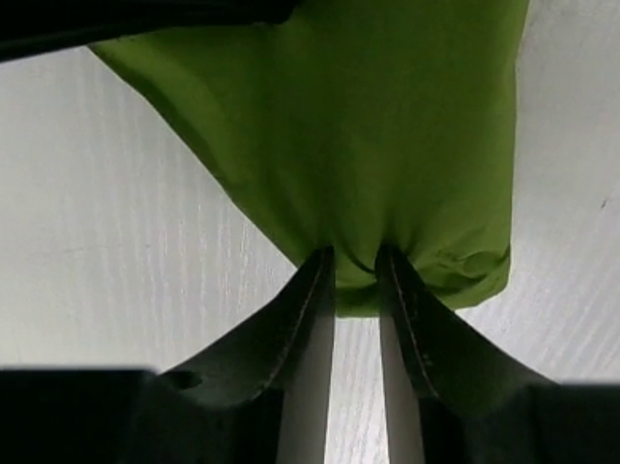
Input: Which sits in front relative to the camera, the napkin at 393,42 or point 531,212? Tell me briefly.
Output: The napkin at 393,42 is closest.
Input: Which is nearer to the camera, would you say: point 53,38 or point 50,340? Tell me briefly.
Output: Point 53,38 is nearer the lens.
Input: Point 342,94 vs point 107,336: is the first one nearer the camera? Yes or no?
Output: Yes
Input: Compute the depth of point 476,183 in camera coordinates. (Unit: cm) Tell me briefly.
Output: That's 14.4 centimetres.
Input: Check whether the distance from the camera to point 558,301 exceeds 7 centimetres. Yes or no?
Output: Yes
